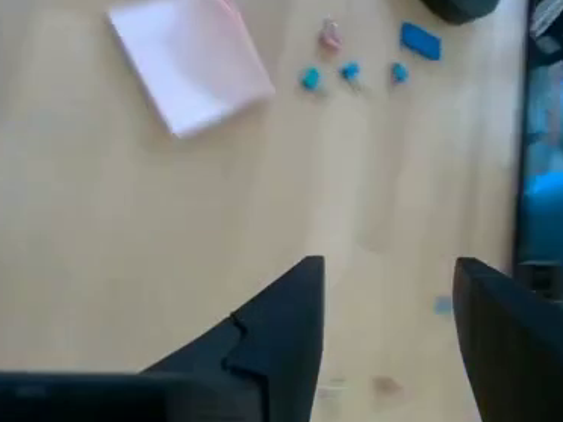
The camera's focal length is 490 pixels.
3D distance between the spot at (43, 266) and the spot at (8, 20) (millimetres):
122
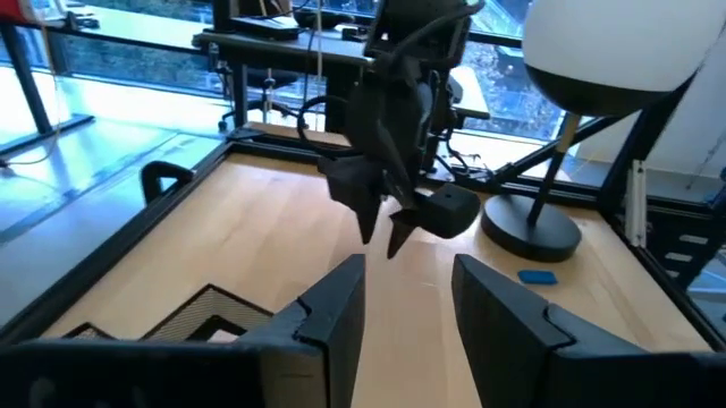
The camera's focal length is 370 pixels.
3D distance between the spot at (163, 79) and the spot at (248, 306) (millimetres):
3643
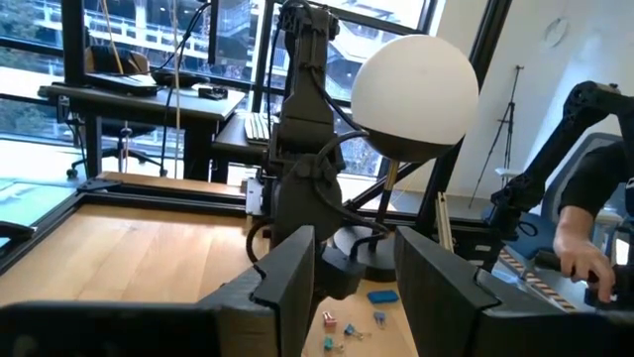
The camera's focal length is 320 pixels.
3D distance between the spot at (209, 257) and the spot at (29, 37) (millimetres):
3299
